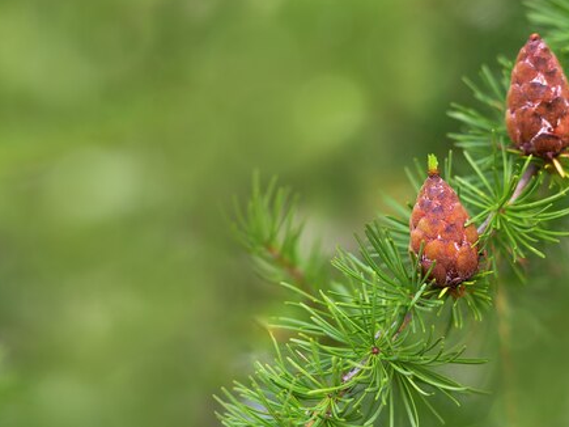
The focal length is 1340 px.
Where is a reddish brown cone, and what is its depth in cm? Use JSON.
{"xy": [442, 233], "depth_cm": 27.9}
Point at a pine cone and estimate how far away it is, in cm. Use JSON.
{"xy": [540, 102], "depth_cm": 30.0}
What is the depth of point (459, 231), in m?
0.280
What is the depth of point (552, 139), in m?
0.303
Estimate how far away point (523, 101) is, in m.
0.302
